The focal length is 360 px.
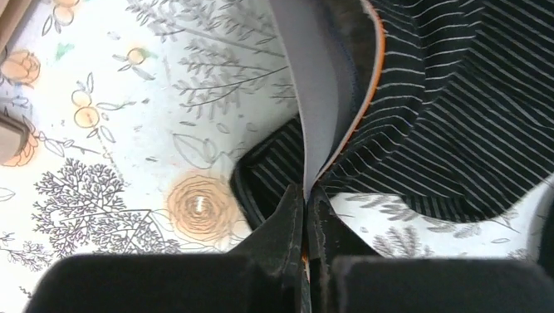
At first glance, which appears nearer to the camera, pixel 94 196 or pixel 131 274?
pixel 131 274

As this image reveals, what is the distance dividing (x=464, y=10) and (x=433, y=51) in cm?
2.6

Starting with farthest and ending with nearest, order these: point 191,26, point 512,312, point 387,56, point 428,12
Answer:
point 191,26, point 428,12, point 387,56, point 512,312

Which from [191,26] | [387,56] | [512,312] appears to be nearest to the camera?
[512,312]

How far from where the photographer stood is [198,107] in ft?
0.653

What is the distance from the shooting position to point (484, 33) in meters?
0.174

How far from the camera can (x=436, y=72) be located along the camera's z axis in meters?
0.177

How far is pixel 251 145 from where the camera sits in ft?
0.667

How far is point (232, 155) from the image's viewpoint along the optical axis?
205 mm

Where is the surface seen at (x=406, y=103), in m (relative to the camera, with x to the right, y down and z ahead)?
(0.062, -0.026, 0.168)

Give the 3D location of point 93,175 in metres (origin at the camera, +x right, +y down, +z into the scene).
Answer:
(-0.100, 0.010, 0.207)

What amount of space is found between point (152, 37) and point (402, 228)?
177 millimetres

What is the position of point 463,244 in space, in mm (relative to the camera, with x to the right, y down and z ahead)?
(116, 55, 216)

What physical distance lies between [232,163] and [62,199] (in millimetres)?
96

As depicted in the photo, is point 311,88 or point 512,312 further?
point 311,88

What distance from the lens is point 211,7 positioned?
18.8 cm

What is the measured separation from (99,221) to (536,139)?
245 millimetres

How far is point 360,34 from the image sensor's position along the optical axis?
0.171m

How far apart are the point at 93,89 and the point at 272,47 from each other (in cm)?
9.7

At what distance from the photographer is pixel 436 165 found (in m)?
0.193

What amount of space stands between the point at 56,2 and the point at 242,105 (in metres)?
0.105

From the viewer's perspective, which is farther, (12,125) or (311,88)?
(12,125)

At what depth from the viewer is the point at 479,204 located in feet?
0.641
